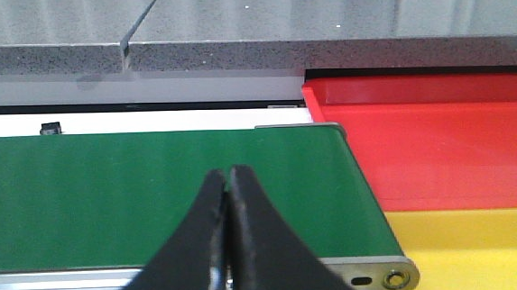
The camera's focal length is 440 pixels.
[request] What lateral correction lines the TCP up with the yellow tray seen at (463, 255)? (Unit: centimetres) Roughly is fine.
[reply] 17 cm to the right
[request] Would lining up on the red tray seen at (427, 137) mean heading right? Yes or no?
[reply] yes
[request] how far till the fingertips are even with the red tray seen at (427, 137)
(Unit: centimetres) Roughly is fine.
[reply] 34 cm
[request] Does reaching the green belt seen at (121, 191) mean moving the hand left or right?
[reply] left
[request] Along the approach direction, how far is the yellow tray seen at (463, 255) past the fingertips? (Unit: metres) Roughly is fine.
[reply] 0.17 m
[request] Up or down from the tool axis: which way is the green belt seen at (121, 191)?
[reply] down
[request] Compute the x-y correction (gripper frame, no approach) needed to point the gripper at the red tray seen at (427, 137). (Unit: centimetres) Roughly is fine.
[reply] 22 cm to the right, 16 cm down
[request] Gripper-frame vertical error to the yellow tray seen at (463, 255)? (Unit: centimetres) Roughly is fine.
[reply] 17 cm down
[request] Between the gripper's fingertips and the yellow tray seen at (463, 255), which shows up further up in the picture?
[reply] the gripper's fingertips
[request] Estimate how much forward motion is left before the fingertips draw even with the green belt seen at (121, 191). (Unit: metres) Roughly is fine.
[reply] 0.17 m
